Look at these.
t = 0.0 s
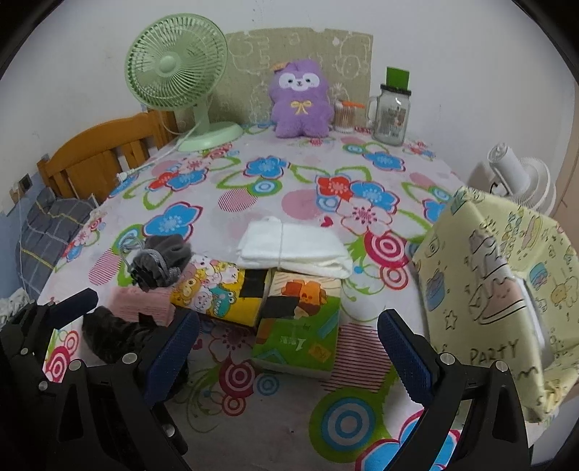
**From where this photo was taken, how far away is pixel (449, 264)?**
12.8cm

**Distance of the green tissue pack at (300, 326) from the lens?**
13.9cm

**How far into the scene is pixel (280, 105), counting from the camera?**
41.4cm

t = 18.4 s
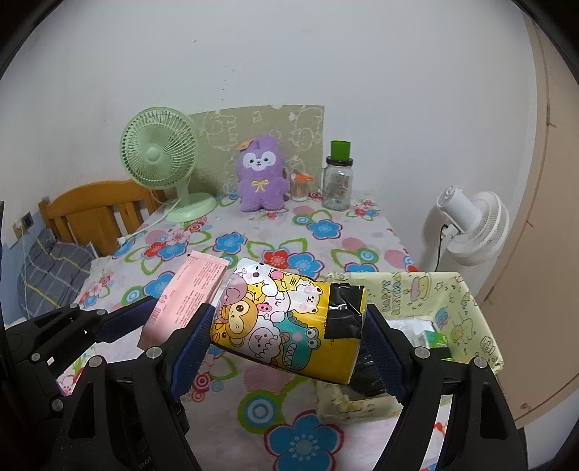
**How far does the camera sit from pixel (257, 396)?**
22.2cm

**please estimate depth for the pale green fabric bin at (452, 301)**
23.6cm

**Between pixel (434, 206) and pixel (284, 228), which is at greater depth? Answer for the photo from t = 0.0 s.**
Pixel (434, 206)

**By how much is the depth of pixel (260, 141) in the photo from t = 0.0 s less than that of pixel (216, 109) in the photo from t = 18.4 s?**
11.8cm

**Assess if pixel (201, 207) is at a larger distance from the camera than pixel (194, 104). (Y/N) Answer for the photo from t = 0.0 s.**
N

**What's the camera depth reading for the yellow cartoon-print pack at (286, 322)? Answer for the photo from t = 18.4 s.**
10.1cm

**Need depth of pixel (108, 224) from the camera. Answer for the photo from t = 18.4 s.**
73.6cm

